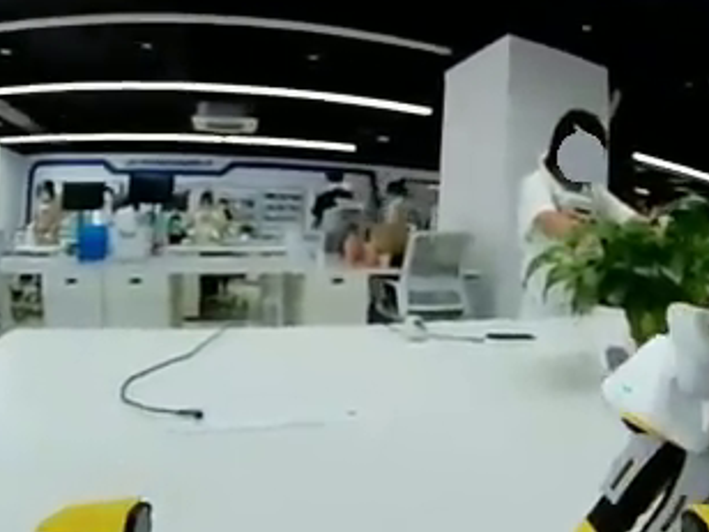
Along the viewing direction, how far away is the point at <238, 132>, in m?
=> 4.4 m
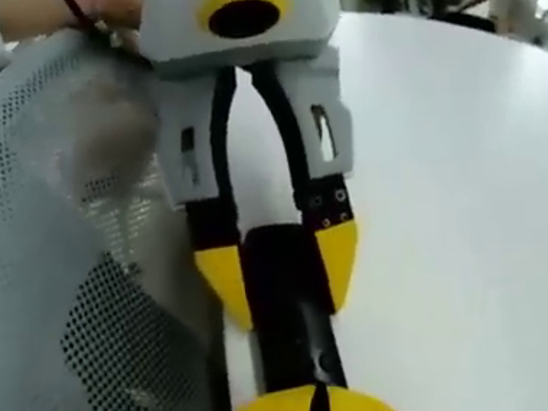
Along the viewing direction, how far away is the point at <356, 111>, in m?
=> 0.3 m
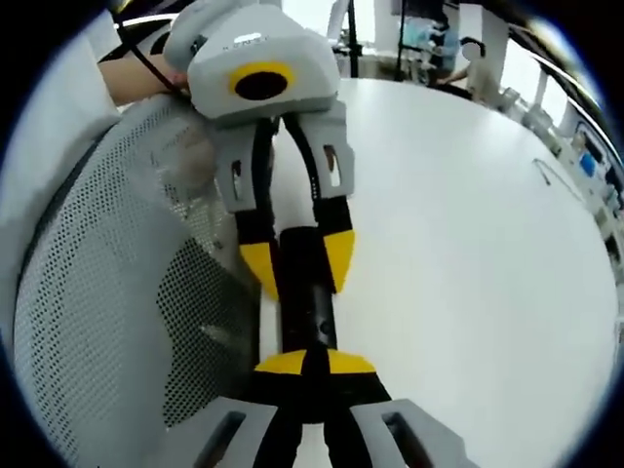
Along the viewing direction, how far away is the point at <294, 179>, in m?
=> 0.2 m
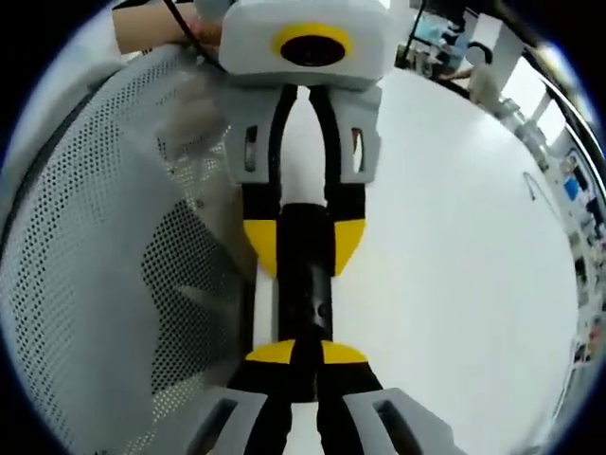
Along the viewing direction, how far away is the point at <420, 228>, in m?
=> 0.2 m
